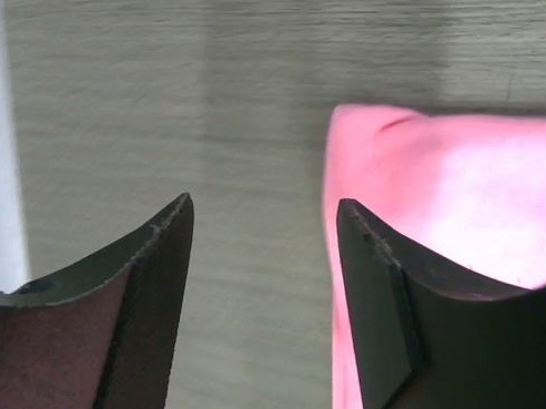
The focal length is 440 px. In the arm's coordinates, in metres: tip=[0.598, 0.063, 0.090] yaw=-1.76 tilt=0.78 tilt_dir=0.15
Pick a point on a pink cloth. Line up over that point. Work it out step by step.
Pink cloth: at (477, 184)
Where the gripper would land: (310, 173)
Error right in the image ≈ 0.073 m
Error up in the image ≈ 0.000 m
Image right, in the arm's axes = (cos(yaw), sin(yaw)) = (cos(-1.76), sin(-1.76)) = (-0.188, -0.982)
Image up, in the arm's axes = (-sin(yaw), cos(yaw)) = (0.982, -0.188)
Move = error right × image right + error up × image up = 0.073 × (-0.188, -0.982) + 0.000 × (0.982, -0.188) = (-0.014, -0.072) m
Target = tip + move = (0.598, 0.063) + (-0.014, -0.072) = (0.584, -0.009) m
Length of the move = √((-0.014)² + (-0.072)²) = 0.073 m
Lined up already (within 0.02 m)? 0.073 ≥ 0.02, so no
